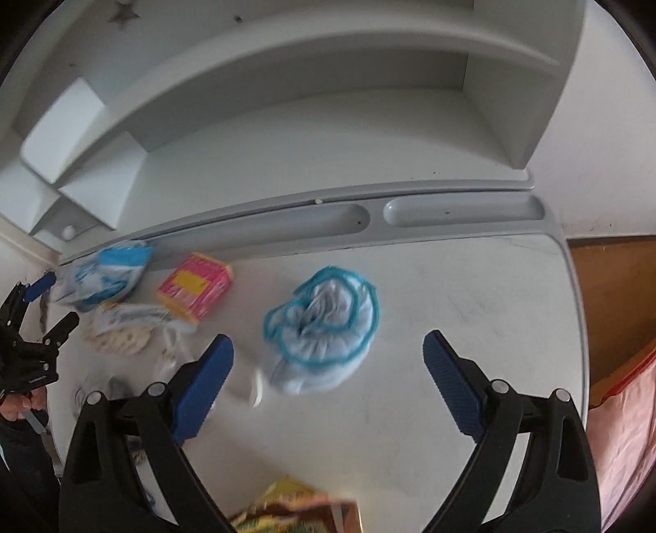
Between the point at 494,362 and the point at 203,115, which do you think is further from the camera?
the point at 203,115

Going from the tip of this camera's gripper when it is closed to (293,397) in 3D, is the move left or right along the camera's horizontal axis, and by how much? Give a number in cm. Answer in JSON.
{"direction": "left", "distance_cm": 2.6}

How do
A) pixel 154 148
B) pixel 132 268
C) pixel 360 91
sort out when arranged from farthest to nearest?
pixel 154 148
pixel 360 91
pixel 132 268

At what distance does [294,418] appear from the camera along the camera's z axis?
148 millimetres

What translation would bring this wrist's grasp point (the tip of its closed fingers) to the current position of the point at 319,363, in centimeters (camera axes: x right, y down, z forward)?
(-0.7, 1.4, 0.0)

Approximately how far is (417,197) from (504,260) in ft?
0.280

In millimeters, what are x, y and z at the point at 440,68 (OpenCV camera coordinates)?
(131, -238, 204)

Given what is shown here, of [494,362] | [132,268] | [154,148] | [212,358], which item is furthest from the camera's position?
[154,148]

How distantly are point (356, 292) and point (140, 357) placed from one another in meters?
0.215

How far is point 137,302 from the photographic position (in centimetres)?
20.2

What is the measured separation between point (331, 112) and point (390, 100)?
0.227ft

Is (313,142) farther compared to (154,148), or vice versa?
(154,148)

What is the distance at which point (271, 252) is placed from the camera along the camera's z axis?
19.2 cm

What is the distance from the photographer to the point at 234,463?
140 millimetres

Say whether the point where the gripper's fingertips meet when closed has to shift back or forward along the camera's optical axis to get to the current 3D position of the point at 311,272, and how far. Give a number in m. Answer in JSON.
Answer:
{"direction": "forward", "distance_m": 0.052}

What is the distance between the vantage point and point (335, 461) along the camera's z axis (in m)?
0.133

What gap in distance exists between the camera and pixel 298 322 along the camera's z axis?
0.138 meters

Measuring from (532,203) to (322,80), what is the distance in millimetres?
260

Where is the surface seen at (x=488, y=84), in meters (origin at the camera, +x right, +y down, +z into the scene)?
(0.167, -0.196, 0.171)

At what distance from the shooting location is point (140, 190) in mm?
263

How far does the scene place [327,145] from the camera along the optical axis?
22.0 centimetres

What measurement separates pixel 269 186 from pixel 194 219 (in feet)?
0.272

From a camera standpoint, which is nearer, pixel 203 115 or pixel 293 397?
pixel 293 397

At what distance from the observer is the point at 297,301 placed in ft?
0.473

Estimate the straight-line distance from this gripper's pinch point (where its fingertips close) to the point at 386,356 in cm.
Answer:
4.7

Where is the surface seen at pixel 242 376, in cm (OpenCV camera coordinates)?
(-6.3, 7.7, 16.3)

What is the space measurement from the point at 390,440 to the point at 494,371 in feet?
0.273
